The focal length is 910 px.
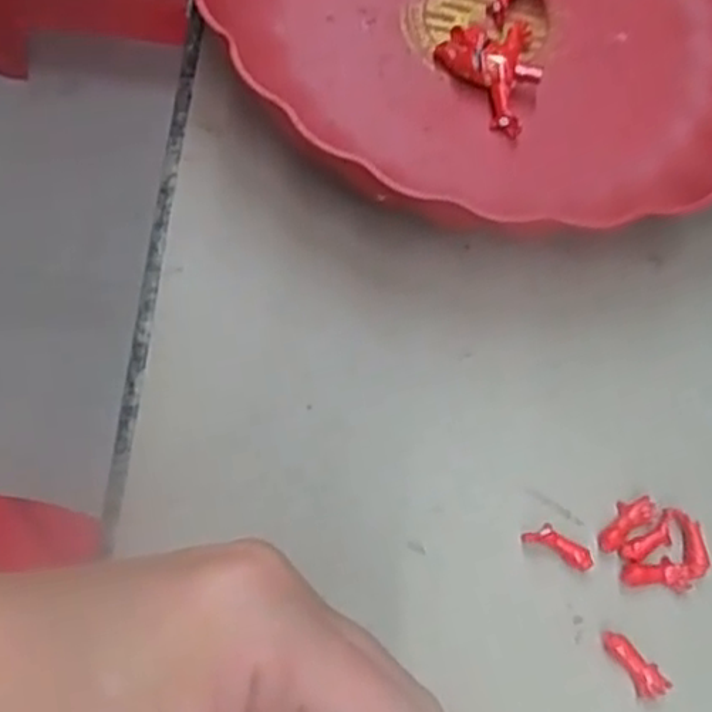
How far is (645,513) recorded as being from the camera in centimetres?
30.9

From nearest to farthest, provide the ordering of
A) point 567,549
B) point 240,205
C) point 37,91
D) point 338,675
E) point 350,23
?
1. point 338,675
2. point 567,549
3. point 240,205
4. point 350,23
5. point 37,91

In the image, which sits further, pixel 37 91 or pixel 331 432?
pixel 37 91

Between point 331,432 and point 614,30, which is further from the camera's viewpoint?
point 614,30

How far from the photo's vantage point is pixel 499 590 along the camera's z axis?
11.74 inches

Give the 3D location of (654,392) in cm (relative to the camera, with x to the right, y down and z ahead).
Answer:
(10.6, 1.3, 33.0)

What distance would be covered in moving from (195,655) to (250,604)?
0.54 inches

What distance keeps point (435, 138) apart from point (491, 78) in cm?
3.2

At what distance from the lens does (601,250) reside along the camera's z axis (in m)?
0.347

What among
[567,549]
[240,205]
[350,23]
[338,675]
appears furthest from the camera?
[350,23]

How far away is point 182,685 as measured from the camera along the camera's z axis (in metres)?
0.164

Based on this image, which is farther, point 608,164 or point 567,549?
point 608,164

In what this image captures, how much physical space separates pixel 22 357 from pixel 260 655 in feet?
3.289

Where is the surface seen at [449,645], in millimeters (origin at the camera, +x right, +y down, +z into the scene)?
(30, 92, 288)

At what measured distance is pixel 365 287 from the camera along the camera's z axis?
32.6cm

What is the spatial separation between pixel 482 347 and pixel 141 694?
196 millimetres

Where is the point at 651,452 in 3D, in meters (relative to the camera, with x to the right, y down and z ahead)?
(0.103, 0.034, 0.322)

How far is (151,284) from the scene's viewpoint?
0.326 metres

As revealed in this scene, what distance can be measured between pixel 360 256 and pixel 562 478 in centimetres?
10.5

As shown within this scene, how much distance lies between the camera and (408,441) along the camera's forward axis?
1.028ft

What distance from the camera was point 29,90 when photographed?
1187mm

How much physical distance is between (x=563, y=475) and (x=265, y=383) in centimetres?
10.7

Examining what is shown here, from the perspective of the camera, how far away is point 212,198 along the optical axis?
334mm
